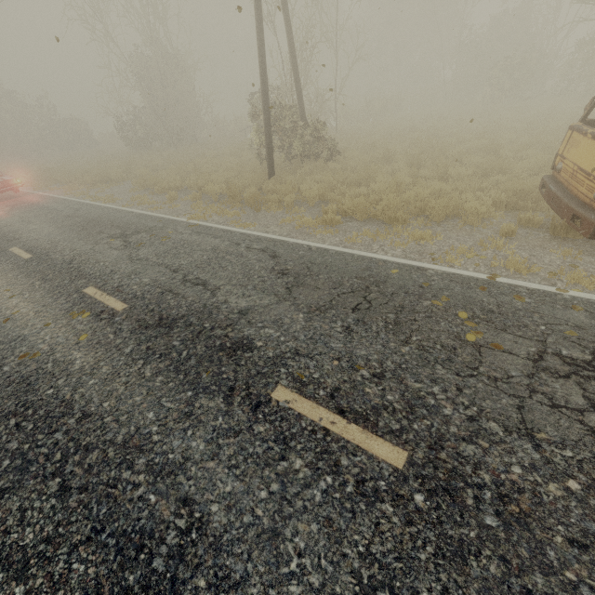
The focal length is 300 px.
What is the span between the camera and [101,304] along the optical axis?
5.48 meters

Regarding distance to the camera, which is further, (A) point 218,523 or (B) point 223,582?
(A) point 218,523

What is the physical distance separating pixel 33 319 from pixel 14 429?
2.65 metres

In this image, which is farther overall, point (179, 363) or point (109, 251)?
point (109, 251)

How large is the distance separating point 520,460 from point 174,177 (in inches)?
607

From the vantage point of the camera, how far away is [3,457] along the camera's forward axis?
3.23m

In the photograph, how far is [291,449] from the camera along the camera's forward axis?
2.86 m

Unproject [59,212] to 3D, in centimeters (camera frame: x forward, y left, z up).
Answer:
(1166, 931, 333)

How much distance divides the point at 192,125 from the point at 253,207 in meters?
18.6

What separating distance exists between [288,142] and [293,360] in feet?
38.5

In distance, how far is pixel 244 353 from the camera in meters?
3.99

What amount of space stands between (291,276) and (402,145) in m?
12.3

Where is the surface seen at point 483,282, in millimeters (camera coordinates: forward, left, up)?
(4797, -3006, 247)

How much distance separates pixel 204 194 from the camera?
1204 centimetres

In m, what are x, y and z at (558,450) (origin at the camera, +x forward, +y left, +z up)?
(2.57, -2.25, -1.32)

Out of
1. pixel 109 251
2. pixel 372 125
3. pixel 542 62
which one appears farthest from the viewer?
pixel 542 62

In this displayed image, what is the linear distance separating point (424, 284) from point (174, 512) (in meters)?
4.39

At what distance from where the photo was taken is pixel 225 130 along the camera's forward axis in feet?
86.9

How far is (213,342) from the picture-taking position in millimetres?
4250

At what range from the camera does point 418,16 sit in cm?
2953

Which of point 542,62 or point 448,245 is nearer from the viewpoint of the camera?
point 448,245

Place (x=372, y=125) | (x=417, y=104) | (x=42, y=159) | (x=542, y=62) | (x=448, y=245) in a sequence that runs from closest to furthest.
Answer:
(x=448, y=245)
(x=372, y=125)
(x=542, y=62)
(x=417, y=104)
(x=42, y=159)
